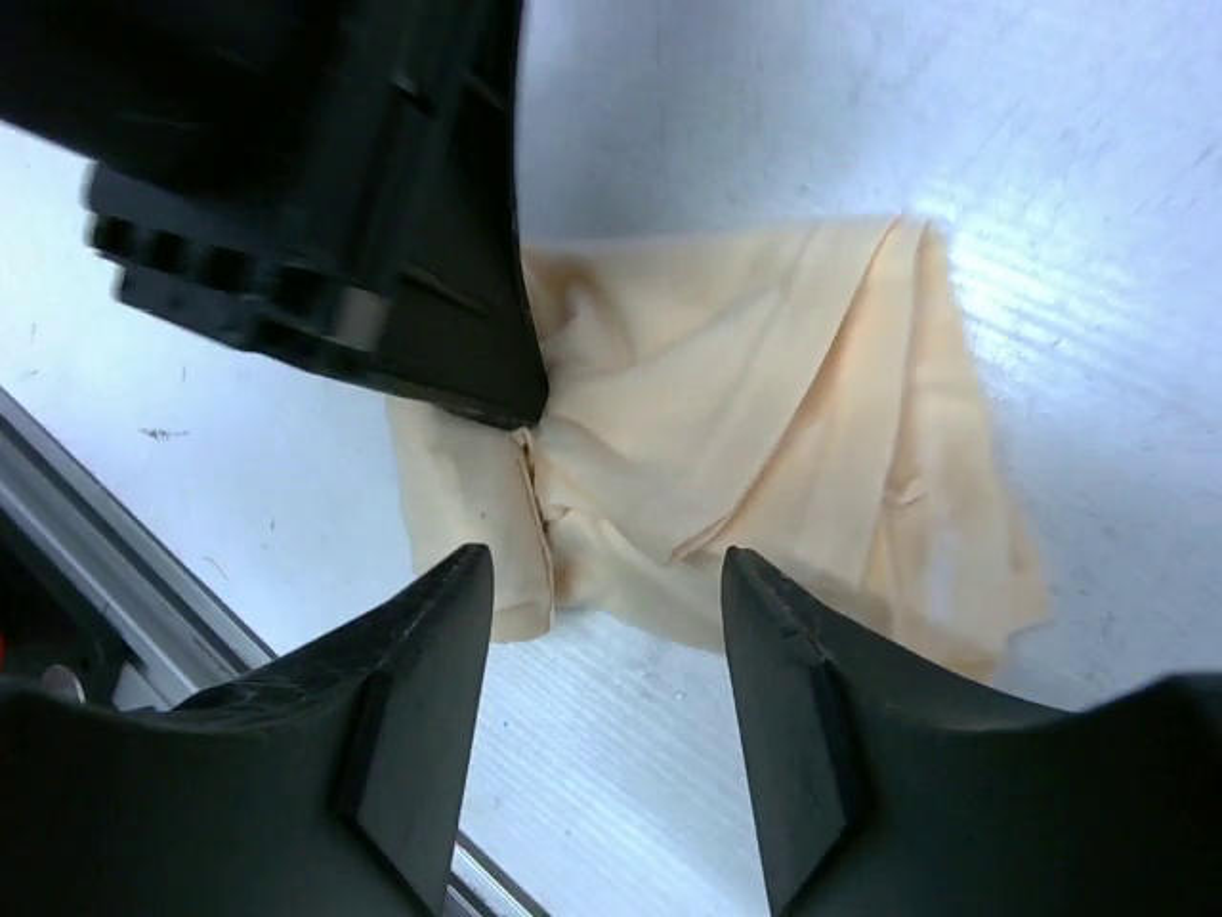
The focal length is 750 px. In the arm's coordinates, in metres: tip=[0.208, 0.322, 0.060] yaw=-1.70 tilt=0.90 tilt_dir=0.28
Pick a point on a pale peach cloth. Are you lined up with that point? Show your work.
Pale peach cloth: at (766, 392)
Where the gripper would land if lowered vertically: (683, 517)
Error right in the image ~ 0.020 m
Error up in the image ~ 0.032 m
Image right, in the arm's axes = (cos(yaw), sin(yaw)) = (cos(-1.70), sin(-1.70)) = (-0.129, -0.992)
Image up, in the arm's axes = (-sin(yaw), cos(yaw)) = (0.992, -0.129)
Move = error right * image right + error up * image up = 0.020 * (-0.129, -0.992) + 0.032 * (0.992, -0.129) = (0.029, -0.024) m
Target = tip + move = (0.208, 0.322) + (0.029, -0.024) = (0.237, 0.298) m
Length of the move = sqrt(0.029**2 + (-0.024)**2) = 0.038 m
Lined up (within 0.02 m)? 0.038 >= 0.02, so no
